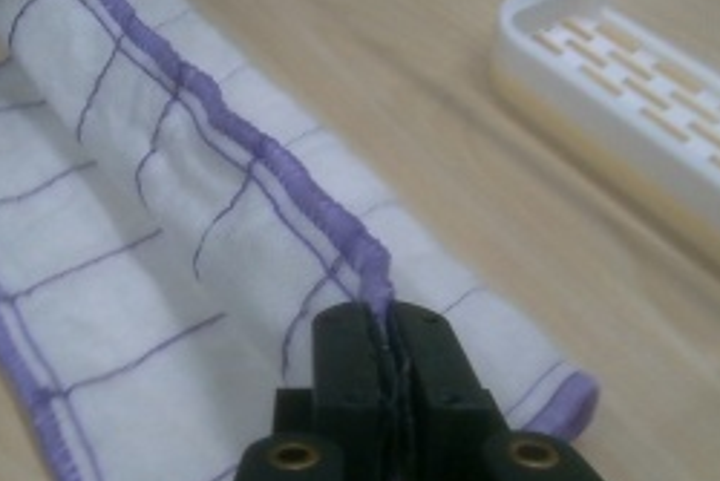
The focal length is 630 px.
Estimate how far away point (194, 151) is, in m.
0.20
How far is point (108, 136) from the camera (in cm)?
21.7
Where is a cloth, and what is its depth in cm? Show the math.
Position in the image: (156, 217)
Edge pixels: (45, 452), (341, 141)
Size in pixels = √((341 − 45)² + (452 − 141)²) = 429 px
Actual size ≈ 14.9 cm
Depth = focal length × actual size / size in pixels = 630 × 14.9 / 429 = 21.9 cm
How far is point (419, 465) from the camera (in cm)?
7.8
